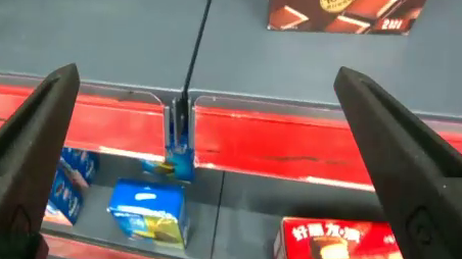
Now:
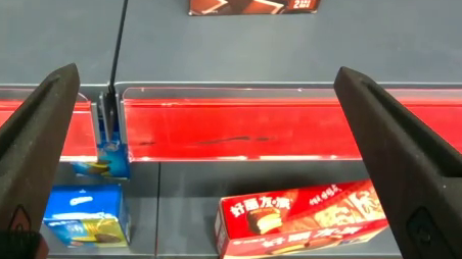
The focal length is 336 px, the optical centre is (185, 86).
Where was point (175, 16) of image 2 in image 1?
[253, 29]
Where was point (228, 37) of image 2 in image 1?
[306, 54]
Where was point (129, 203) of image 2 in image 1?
[190, 207]
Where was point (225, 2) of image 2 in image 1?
[306, 18]
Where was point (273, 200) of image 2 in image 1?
[341, 229]
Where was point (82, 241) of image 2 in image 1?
[142, 235]
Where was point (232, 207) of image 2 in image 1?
[294, 229]
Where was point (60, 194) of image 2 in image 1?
[127, 187]
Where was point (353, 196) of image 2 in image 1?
hidden
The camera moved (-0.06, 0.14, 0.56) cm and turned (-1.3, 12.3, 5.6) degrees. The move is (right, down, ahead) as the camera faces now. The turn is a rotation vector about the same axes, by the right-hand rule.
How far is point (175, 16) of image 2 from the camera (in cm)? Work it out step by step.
Match in image 1: (253, 29)
Lens distortion: small
Without the rotation = (253, 29) rotated by (1.3, -12.3, -5.6) degrees = (174, 19)
Shift in y = 19 - 16 = 3 px, too small to triangulate
Depth ≈ 23.4 cm
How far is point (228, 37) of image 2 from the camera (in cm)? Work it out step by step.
Match in image 1: (306, 54)
Lens distortion: small
Without the rotation = (306, 54) rotated by (1.3, -12.3, -5.6) degrees = (226, 40)
Shift in y = 40 - 37 = 3 px, too small to triangulate
Depth ≈ 22.1 cm
